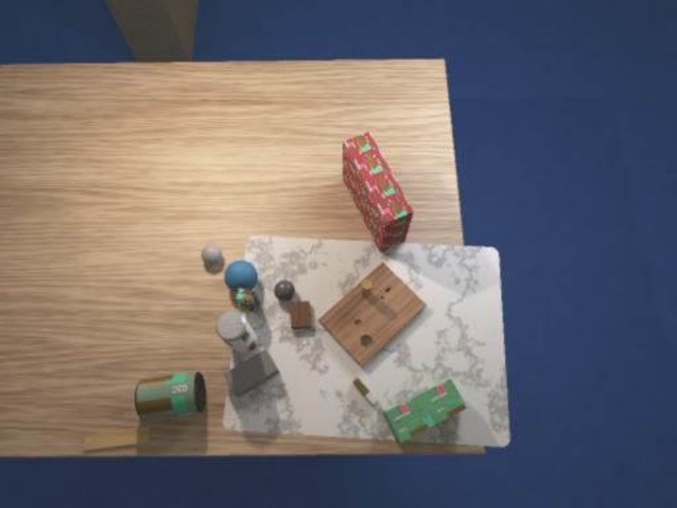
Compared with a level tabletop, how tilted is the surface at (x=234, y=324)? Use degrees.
1 deg

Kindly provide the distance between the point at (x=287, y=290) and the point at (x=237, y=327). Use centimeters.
15.3 centimeters

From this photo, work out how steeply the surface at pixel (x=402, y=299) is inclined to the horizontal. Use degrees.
0 deg

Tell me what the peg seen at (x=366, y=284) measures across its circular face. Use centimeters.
1.9 centimeters

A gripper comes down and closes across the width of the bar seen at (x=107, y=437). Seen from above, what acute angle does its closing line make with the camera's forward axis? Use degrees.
7 deg

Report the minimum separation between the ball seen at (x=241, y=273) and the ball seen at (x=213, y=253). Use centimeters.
3.1 centimeters

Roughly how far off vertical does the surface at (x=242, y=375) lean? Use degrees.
90 deg

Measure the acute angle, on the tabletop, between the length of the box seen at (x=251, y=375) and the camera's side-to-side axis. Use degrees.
32 deg

